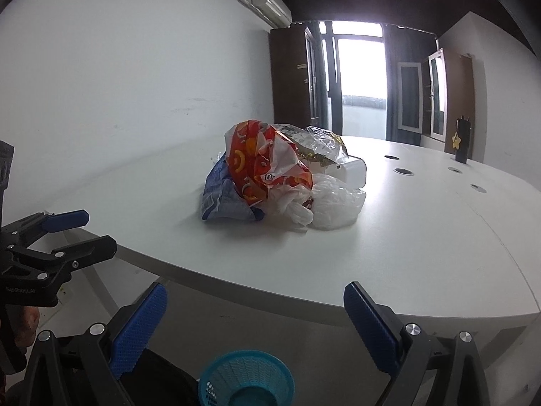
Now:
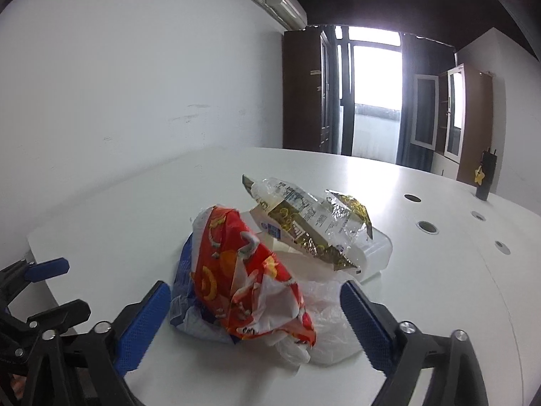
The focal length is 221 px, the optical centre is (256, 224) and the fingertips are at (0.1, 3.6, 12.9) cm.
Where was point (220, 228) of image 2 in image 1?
[245, 128]
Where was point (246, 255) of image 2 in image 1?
[264, 130]
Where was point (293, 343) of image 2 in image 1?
[300, 205]
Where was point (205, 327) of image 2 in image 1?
[233, 204]
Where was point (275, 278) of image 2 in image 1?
[281, 138]
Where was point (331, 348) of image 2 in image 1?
[327, 210]
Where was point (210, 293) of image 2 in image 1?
[240, 165]
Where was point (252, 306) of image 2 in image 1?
[269, 158]
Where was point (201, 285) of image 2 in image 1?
[234, 161]
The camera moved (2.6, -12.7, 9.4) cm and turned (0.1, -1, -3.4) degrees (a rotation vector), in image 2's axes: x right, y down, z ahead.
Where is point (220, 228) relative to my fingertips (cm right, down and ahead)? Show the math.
Match in image 1: (245, 128)
Lens distortion: too large to triangulate
Depth: about 17.0 cm
Right of the camera = (x - centre x) * depth / focal length = (220 - 256) * 17.0 / 221 = -2.8 cm
Down from the camera = (y - centre y) * depth / focal length = (228 - 224) * 17.0 / 221 = 0.3 cm
Offset = (right, down, depth) - fingertips = (-2.8, 0.3, 17.0) - (0.1, 3.6, 12.9) = (-2.9, -3.3, 4.1) cm
Would the fingertips close on that exact spot? no
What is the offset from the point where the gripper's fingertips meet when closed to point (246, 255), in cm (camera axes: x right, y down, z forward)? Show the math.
Match in image 1: (264, 130)
Lens distortion: too large to triangulate
Depth: about 14.4 cm
Right of the camera = (x - centre x) * depth / focal length = (246 - 256) * 14.4 / 221 = -0.7 cm
Down from the camera = (y - centre y) * depth / focal length = (255 - 224) * 14.4 / 221 = 2.0 cm
Offset = (right, down, depth) - fingertips = (-0.7, 2.0, 14.4) - (0.1, 3.6, 12.9) = (-0.8, -1.6, 1.5) cm
Would the fingertips close on that exact spot? no
